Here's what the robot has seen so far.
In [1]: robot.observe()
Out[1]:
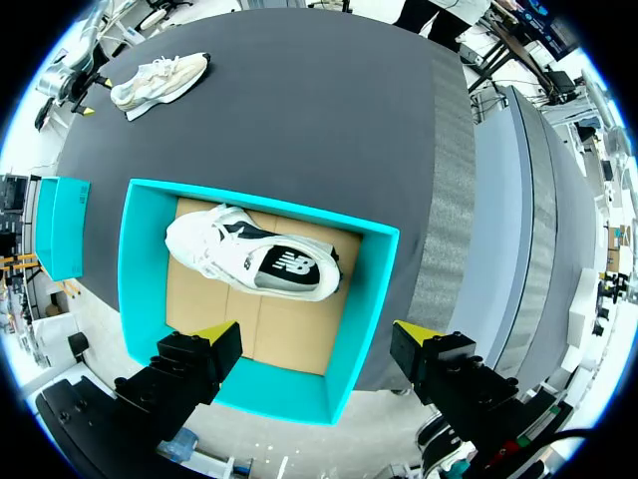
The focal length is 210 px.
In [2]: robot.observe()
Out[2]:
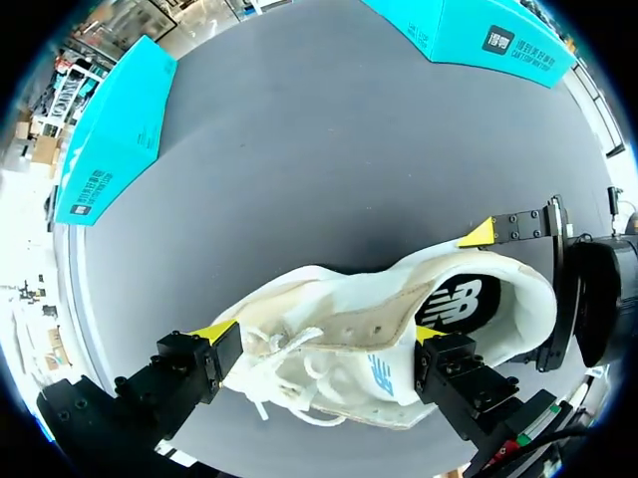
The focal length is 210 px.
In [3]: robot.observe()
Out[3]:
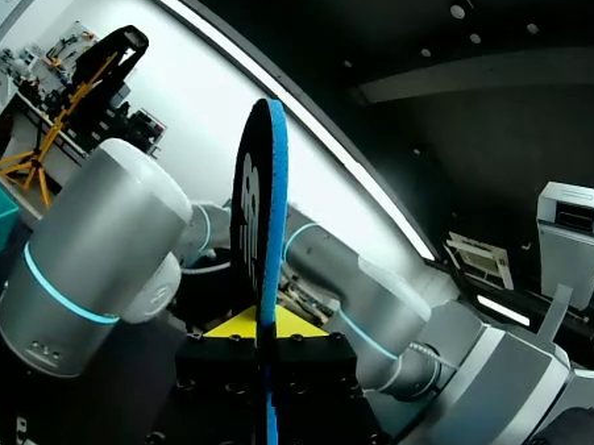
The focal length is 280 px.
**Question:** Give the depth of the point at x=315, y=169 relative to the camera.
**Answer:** 352.0 centimetres

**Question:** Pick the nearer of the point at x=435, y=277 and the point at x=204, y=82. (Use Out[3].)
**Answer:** the point at x=204, y=82

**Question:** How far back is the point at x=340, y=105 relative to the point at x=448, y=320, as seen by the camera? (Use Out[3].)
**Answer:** 256.7 centimetres

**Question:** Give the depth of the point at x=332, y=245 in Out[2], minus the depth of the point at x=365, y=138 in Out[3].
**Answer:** -313.1 centimetres

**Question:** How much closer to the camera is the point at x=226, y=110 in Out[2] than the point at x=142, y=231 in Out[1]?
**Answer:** 3.5 centimetres

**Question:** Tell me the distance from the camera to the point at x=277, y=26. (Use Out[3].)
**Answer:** 253.7 centimetres

